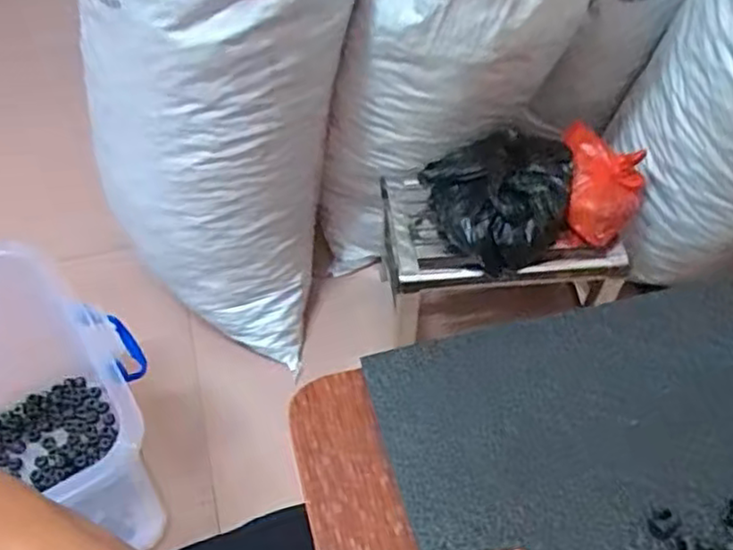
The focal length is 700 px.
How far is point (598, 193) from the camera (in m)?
0.858
